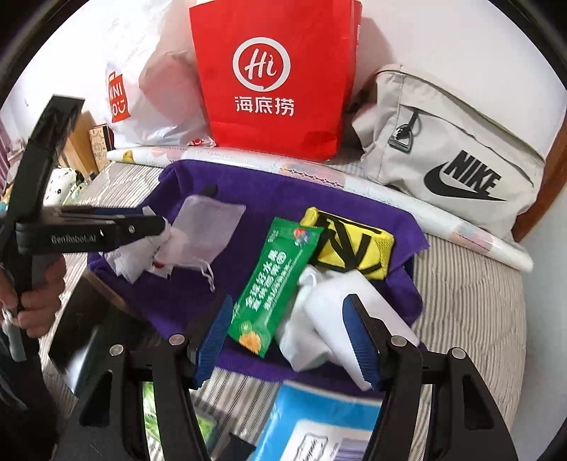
**Question:** Quick one: depth of the tissue at (134, 262)? Use inches. Digits only. Don't guess: give "n/a" if it isn't shown.
**Answer:** 7.9

**Question:** Which of the two, the point at (371, 354) or the purple cloth-lined tray at (269, 195), is further from the camera? Don't guess: give "n/a" if it isn't shown.
**Answer:** purple cloth-lined tray at (269, 195)

**Question:** What's the distance to the green snack packet at (276, 279) from the camera position? Use inches. Digits only. Don't guess: give "n/a" if it isn't shown.
**Answer:** 7.4

**Question:** Roughly how far is the point at (116, 281) from the point at (285, 81) in the actual scene? Use inches. Digits only.
**Answer:** 12.7

**Question:** Can you tell me whether the point at (261, 73) or the point at (159, 353) is closer to the camera?
**Answer:** point at (159, 353)

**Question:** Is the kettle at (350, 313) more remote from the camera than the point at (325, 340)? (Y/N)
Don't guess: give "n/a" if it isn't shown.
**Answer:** n/a

**Question:** Need to know how much deeper the point at (233, 105) is than the yellow pouch at (350, 248). Use inches. Digits only. Don't guess: give "n/a" if it isn't shown.
**Answer:** 2.9

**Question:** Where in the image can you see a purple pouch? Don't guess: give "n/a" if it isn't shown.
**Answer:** n/a

